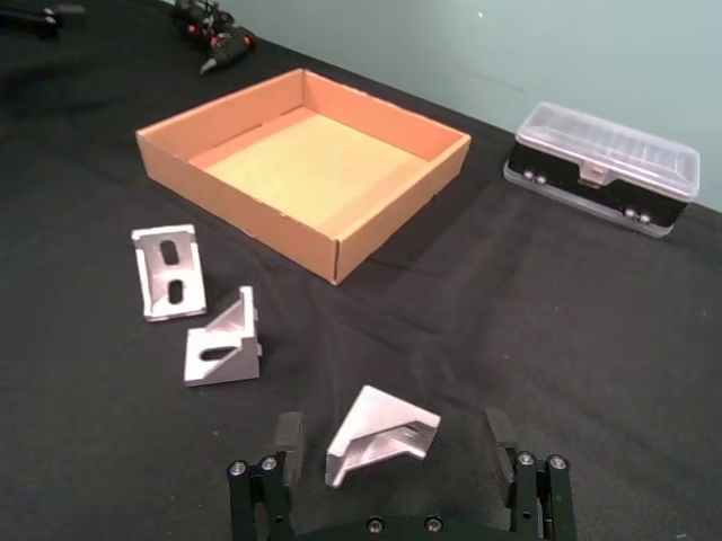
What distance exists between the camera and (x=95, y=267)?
296 mm

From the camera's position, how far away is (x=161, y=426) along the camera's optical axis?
0.743ft

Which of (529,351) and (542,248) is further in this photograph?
(542,248)

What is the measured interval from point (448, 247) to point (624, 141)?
0.685 ft

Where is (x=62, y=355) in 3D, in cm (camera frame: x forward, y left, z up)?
(24.8, 16.8, -4.8)

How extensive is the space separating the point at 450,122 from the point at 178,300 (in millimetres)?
370

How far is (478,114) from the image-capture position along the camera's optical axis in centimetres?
79.9

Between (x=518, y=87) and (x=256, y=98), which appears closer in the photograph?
(x=256, y=98)

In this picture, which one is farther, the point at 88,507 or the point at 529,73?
the point at 529,73

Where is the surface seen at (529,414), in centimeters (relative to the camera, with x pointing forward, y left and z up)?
(25.6, -9.8, -8.3)

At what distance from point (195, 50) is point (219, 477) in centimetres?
55.3

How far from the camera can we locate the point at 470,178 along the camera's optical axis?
1.413 ft

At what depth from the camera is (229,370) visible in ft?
0.785

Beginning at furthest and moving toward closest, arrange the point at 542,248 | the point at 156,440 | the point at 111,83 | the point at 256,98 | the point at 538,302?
1. the point at 111,83
2. the point at 256,98
3. the point at 542,248
4. the point at 538,302
5. the point at 156,440

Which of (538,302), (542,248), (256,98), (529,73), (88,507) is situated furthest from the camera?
(529,73)

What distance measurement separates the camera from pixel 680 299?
1.120ft

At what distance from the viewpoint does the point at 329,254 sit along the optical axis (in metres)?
0.291

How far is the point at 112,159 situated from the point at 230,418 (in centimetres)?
27.6

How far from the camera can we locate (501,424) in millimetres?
151

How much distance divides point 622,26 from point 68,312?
0.735 m

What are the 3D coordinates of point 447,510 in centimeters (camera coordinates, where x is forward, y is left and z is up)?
(21.5, -4.3, -11.6)

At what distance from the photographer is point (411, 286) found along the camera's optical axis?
31.7 cm

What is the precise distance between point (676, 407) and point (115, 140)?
0.489 metres
